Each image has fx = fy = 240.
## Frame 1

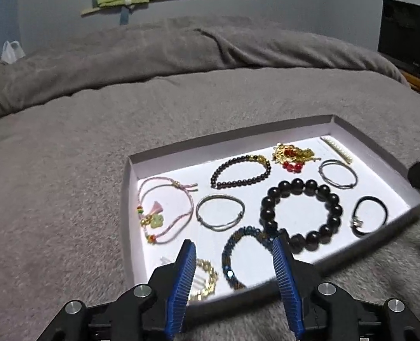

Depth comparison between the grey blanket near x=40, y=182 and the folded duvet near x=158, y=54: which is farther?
the folded duvet
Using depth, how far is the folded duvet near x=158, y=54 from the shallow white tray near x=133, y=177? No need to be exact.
roughly 51 cm
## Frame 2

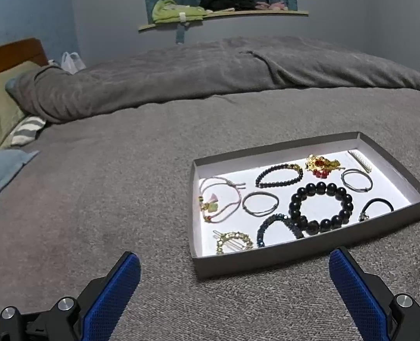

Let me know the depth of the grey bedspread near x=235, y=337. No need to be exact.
roughly 16 cm
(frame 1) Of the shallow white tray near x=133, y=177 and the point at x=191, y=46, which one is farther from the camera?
the point at x=191, y=46
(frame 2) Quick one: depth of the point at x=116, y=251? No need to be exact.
roughly 28 cm
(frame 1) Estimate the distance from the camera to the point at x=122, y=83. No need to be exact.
roughly 63 cm
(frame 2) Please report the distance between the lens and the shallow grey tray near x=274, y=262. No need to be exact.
roughly 22 cm
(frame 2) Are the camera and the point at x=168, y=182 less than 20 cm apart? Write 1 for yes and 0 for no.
0
